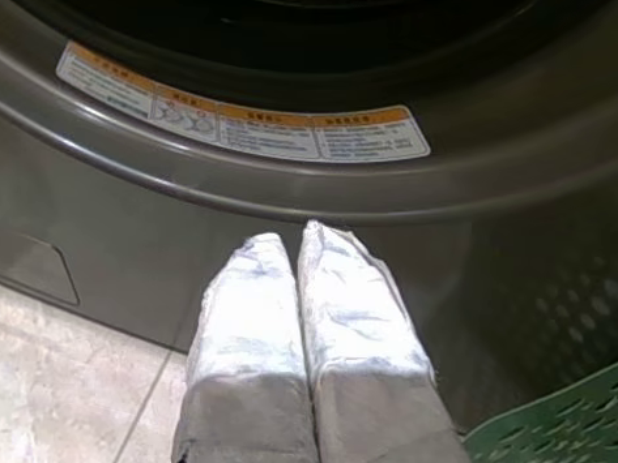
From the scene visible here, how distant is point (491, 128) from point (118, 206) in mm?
279

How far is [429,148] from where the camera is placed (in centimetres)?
49.9

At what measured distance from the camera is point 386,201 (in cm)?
52.0

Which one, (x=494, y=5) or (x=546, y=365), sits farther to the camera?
(x=546, y=365)

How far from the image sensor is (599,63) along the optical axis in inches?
16.74

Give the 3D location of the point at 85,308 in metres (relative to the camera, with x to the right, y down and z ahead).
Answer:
(-0.214, 0.073, 0.785)

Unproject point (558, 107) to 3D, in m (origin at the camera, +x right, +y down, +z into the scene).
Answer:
(0.126, -0.063, 0.450)

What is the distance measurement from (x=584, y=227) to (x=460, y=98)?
101 mm

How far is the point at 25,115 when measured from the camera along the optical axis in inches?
22.25

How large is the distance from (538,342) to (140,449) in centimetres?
36.7

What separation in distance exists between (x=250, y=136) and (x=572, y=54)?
198 mm

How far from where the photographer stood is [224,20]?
21.15 inches

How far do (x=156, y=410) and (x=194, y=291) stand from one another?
15.6 centimetres

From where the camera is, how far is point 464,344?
0.628 m

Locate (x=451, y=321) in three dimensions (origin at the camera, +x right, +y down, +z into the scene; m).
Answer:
(0.099, 0.065, 0.609)

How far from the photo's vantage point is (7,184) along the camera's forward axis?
653mm

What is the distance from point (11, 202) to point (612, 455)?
50.0 centimetres

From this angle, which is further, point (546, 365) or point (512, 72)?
point (546, 365)

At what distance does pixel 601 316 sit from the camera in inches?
21.83

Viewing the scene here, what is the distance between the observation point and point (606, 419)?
0.555m
